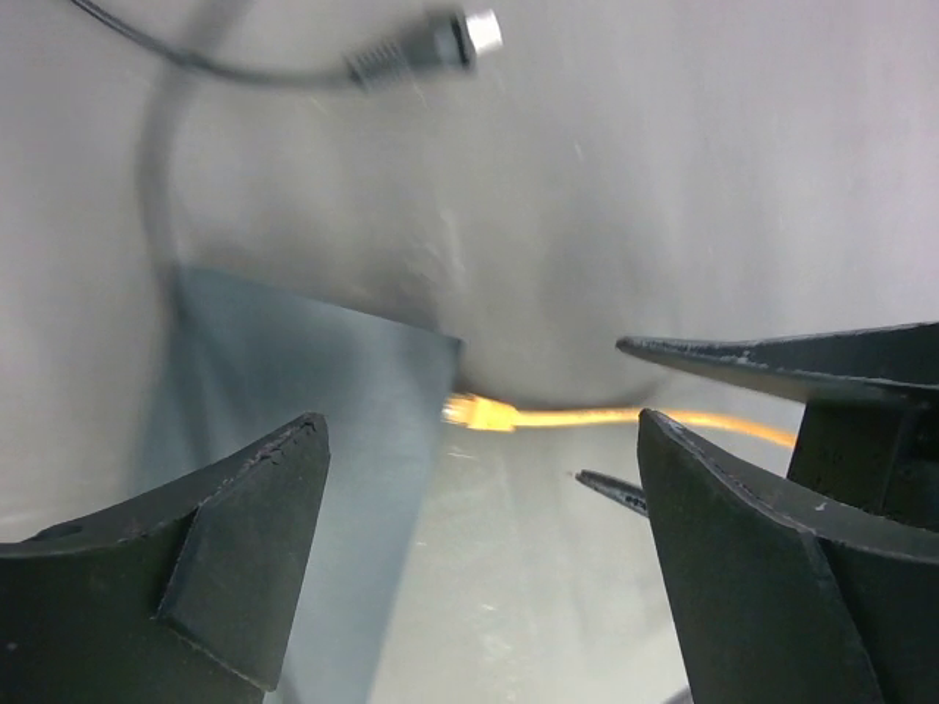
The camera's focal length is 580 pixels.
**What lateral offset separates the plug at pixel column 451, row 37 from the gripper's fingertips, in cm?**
1.2 cm to the left.

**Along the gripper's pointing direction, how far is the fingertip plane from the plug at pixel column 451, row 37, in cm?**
13.5 cm.

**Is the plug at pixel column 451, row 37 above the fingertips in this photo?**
Yes.

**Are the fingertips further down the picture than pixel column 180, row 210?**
Yes.

